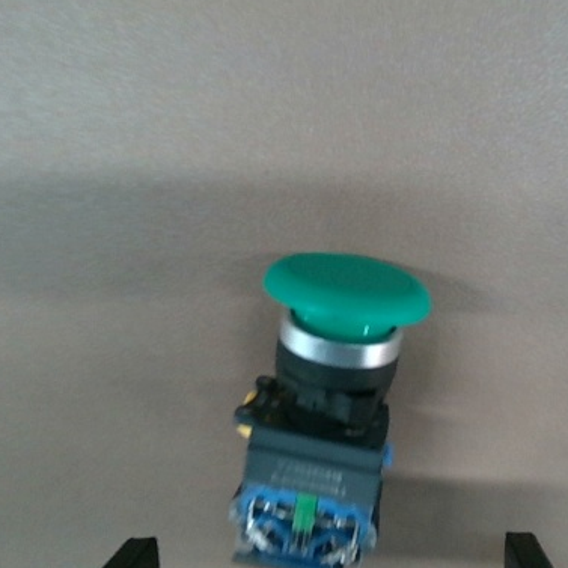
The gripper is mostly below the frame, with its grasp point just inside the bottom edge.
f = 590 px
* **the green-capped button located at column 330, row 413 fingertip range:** 51mm
